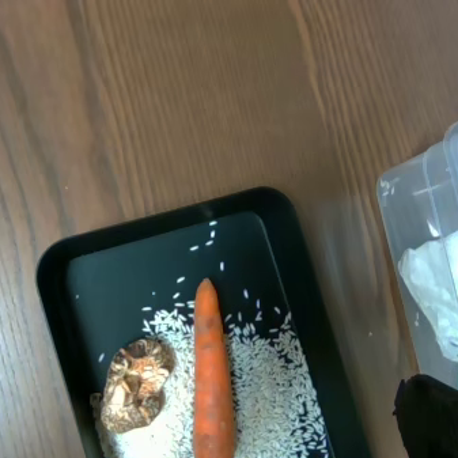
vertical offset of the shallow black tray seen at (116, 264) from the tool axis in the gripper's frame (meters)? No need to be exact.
down 0.08

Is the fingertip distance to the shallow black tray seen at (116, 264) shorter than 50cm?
Yes.

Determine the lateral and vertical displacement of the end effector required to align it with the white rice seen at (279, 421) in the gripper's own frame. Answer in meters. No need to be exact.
right 0.07 / down 0.20

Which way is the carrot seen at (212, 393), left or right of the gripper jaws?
right

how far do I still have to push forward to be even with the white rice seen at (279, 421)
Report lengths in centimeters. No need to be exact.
17

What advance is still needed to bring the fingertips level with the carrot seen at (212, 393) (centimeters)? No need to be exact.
16

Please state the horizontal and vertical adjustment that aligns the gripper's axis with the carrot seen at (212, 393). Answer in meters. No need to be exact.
right 0.02 / down 0.16

